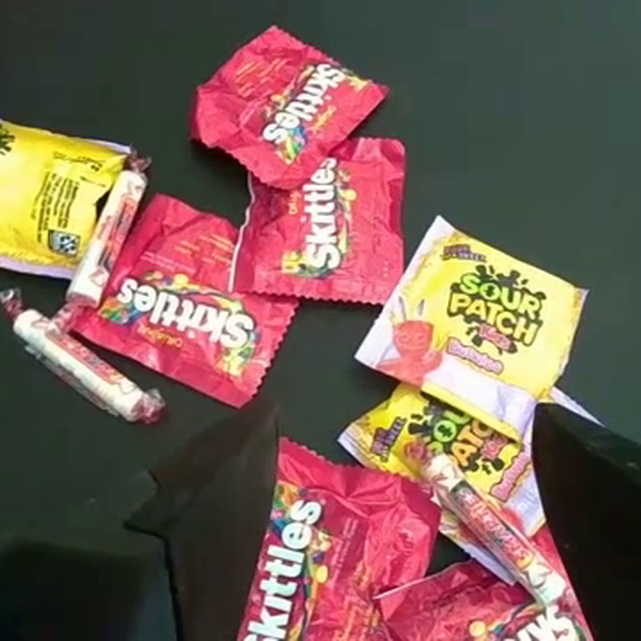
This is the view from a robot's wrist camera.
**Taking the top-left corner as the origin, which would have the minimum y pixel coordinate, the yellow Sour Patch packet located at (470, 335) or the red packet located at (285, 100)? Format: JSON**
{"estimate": "the red packet"}

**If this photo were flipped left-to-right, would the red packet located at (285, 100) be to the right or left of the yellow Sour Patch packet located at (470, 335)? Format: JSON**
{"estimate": "right"}

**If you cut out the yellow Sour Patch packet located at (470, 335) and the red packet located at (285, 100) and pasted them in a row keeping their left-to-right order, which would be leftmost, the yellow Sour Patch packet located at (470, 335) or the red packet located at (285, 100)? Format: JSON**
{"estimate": "the red packet"}

